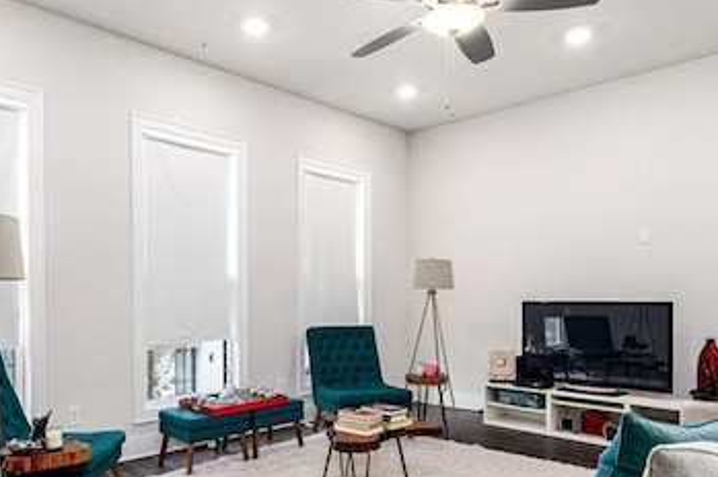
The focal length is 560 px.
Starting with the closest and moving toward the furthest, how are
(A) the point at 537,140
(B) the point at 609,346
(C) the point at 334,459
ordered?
(C) the point at 334,459 < (B) the point at 609,346 < (A) the point at 537,140

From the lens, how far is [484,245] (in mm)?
6143

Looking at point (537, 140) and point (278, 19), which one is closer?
point (278, 19)

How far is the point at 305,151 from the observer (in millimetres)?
5527

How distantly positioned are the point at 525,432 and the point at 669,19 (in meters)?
3.33

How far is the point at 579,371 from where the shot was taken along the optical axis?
16.7 ft

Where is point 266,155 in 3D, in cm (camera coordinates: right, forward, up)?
(-87, 512, 73)

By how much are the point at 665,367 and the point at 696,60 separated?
2.48 metres

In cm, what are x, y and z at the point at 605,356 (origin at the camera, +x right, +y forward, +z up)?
(205, 496, -104)

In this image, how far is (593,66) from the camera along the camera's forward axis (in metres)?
5.14

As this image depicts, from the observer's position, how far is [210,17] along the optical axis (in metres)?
3.92

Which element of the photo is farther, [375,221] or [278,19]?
[375,221]

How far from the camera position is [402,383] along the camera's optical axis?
20.9ft

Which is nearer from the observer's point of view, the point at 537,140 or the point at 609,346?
the point at 609,346

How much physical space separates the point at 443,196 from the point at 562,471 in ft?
11.1

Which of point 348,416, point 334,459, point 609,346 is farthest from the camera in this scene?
point 609,346

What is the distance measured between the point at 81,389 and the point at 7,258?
169 cm

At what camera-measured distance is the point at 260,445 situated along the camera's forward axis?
4.25 m

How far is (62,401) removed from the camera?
11.3ft

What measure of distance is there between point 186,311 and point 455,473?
234 cm

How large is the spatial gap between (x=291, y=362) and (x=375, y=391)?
3.21 feet

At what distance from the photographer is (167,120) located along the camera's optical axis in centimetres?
433

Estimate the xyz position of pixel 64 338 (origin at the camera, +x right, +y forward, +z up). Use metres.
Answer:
(-2.00, 3.51, -0.68)
